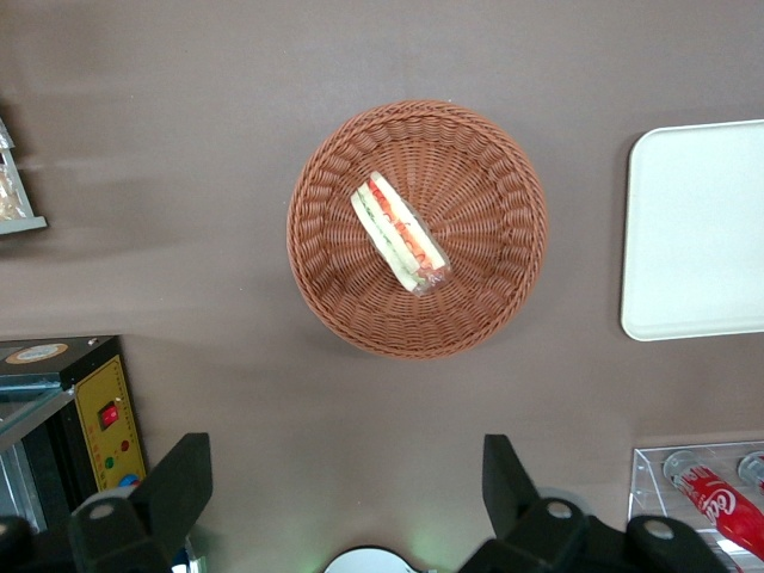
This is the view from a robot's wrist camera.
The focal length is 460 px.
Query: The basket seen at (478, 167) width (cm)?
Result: I'd put it at 29.0 centimeters.
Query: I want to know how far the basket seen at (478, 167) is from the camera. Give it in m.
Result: Close to 0.541 meters.
